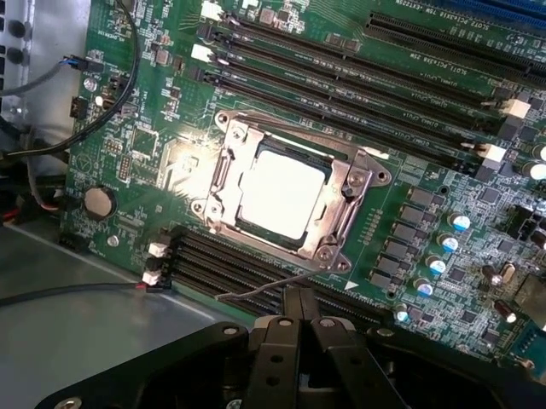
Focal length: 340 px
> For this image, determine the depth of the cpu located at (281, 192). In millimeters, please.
The depth is 186 mm.
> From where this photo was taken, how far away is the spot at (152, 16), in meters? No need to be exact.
That's 0.19 m.
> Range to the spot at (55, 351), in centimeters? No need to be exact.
Maybe 16 cm.
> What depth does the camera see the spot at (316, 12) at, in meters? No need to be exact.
Close to 0.17 m.
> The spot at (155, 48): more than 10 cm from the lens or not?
Yes.
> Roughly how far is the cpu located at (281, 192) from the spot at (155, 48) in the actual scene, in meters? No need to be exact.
Best guess: 0.11 m.
